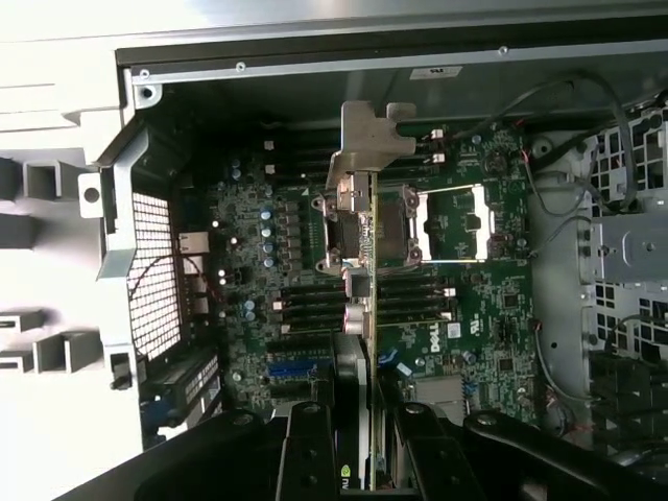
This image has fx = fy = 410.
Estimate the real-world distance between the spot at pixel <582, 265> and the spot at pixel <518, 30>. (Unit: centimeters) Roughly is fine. 26 centimeters
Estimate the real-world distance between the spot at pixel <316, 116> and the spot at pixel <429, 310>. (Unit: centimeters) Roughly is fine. 19 centimeters
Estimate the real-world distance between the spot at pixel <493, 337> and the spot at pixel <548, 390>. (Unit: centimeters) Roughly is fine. 7 centimeters
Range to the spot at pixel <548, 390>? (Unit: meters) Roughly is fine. 0.37 meters
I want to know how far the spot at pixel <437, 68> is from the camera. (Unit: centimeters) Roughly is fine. 25 centimeters
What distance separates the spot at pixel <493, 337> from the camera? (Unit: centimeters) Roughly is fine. 37 centimeters
